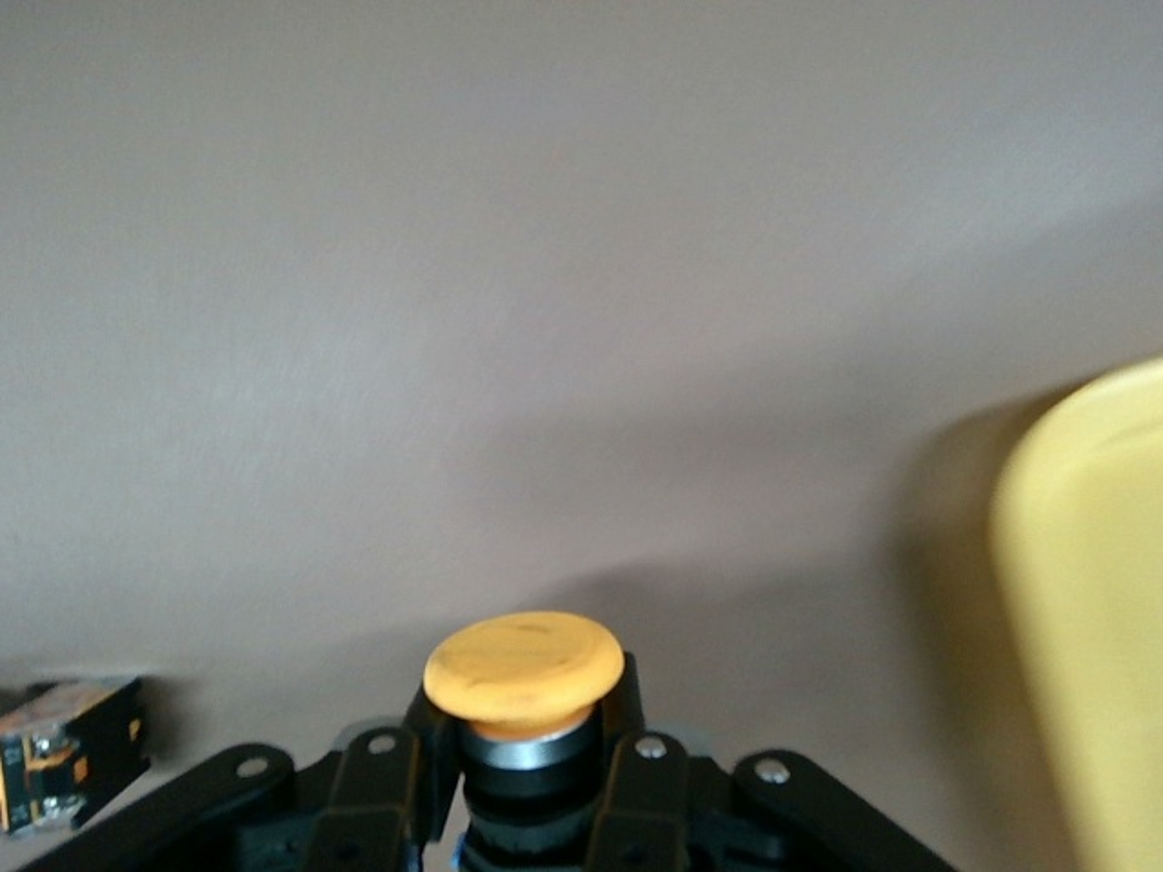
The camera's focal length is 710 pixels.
For the orange-yellow cap at (522, 673), the width is 1.5 inches.
The orange-yellow cap at (522, 673) appears at a camera distance of 5.3 inches.
